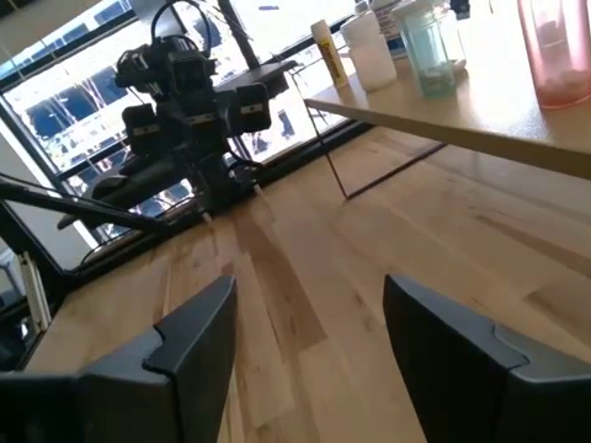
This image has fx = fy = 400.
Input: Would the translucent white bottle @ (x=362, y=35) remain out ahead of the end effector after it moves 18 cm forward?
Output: yes
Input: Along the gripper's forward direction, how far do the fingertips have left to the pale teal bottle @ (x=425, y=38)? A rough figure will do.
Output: Approximately 18 cm.
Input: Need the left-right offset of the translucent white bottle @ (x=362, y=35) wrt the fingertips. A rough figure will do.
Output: 6 cm to the right or so.
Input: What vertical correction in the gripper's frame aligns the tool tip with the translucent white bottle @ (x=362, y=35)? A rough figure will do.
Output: Move the gripper 9 cm up.
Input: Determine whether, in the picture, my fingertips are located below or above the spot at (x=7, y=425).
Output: In the picture, the fingertips are above the spot at (x=7, y=425).
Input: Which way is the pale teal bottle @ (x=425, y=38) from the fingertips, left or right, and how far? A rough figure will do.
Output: Close to 8 cm to the right.
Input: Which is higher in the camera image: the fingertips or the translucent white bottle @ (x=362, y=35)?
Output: In the camera image, the translucent white bottle @ (x=362, y=35) appears higher than the fingertips.
